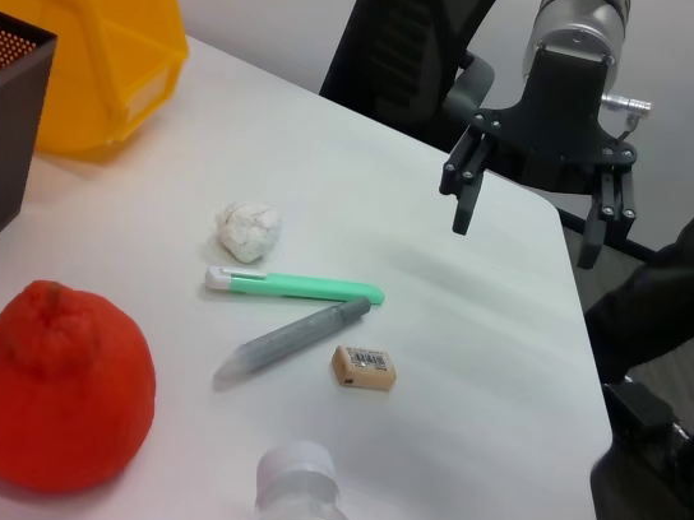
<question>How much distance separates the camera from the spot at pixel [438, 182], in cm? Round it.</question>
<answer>75 cm</answer>
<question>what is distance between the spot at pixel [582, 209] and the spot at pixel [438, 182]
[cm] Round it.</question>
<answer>244 cm</answer>
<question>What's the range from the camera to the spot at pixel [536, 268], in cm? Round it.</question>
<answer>67 cm</answer>
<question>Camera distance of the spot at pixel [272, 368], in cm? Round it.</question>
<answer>42 cm</answer>
